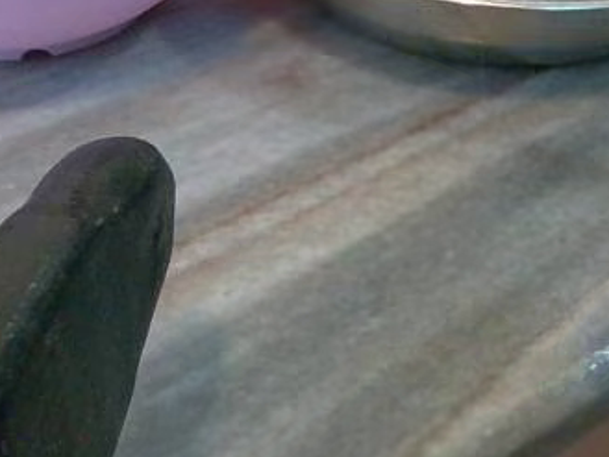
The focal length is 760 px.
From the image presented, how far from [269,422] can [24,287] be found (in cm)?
7.0

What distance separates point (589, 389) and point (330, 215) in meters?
0.062

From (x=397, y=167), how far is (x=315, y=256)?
0.033 meters

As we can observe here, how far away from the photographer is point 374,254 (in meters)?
0.154

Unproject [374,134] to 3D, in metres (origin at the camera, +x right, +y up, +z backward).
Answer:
(0.017, 0.023, -0.181)

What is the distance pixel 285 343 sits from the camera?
0.140 metres

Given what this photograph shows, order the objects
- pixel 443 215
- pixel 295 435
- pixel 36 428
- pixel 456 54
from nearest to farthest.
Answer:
pixel 36 428
pixel 295 435
pixel 443 215
pixel 456 54

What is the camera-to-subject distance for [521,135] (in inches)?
7.11

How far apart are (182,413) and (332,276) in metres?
0.039

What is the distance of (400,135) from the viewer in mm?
181

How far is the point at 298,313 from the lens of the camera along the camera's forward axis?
144mm

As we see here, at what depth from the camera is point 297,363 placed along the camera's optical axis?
0.449 feet

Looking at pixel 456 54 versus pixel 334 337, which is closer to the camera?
pixel 334 337

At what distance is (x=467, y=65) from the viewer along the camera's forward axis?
0.202 meters

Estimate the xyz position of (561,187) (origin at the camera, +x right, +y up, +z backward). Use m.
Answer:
(0.059, 0.009, -0.168)

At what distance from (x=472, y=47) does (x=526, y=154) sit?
37 mm

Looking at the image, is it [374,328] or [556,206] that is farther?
[556,206]

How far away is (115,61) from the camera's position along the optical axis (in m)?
0.203

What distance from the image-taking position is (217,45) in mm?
209

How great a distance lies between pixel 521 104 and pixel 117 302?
0.454ft

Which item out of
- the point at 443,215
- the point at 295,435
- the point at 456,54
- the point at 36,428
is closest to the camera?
the point at 36,428

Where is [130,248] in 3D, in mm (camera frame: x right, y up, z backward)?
(-19, -2, -84)
